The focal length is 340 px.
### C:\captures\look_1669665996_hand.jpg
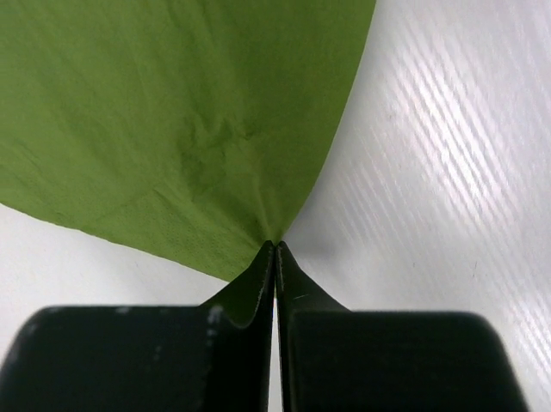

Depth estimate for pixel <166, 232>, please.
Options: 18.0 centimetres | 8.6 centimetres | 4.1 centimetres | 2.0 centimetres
18.0 centimetres

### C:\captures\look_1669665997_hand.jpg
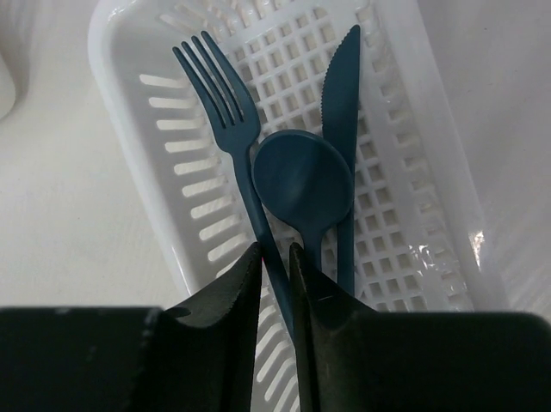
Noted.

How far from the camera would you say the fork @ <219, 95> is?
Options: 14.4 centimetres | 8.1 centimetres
14.4 centimetres

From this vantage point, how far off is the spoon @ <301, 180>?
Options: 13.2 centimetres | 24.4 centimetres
13.2 centimetres

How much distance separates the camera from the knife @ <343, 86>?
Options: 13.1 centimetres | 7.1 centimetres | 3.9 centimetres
13.1 centimetres

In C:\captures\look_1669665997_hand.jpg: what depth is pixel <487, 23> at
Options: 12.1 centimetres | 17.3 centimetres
12.1 centimetres

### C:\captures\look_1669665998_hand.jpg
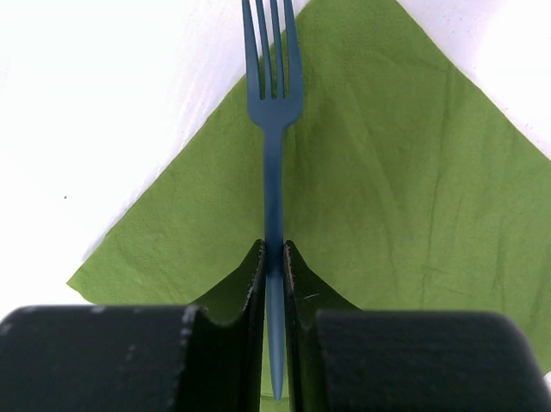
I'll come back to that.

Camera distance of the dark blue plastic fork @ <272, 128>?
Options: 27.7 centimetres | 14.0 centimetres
14.0 centimetres

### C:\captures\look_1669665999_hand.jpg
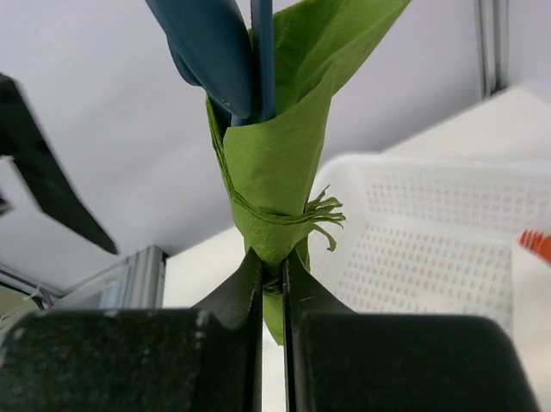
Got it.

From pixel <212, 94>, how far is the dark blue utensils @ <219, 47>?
1.2 centimetres

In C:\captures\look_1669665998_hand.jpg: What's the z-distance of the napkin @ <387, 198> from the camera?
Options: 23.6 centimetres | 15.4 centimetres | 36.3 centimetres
15.4 centimetres

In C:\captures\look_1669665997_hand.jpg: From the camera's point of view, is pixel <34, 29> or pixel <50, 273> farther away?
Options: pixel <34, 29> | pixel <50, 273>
pixel <50, 273>

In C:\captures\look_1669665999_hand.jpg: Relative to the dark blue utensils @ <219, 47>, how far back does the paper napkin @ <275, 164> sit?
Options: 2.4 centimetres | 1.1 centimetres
2.4 centimetres

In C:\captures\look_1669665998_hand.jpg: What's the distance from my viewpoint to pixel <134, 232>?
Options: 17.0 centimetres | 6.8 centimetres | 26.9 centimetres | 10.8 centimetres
17.0 centimetres

